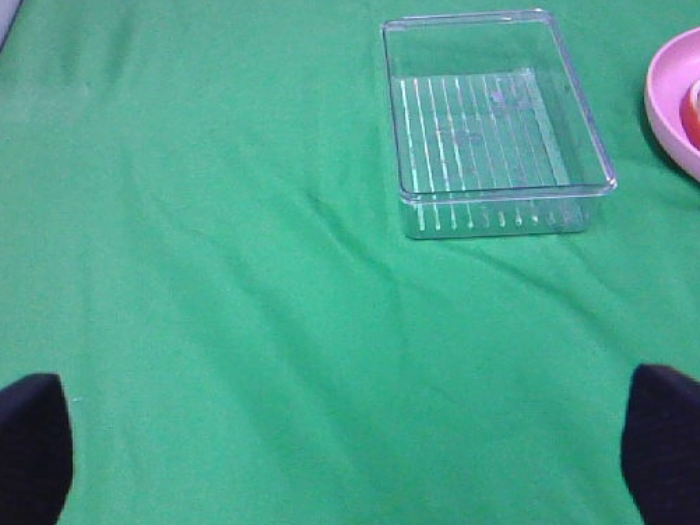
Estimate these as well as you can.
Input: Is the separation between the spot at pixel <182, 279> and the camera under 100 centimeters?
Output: yes
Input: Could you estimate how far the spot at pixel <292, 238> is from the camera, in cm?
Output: 46.0 centimeters
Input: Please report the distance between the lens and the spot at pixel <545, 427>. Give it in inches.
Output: 14.8 inches
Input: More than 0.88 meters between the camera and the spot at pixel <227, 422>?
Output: no
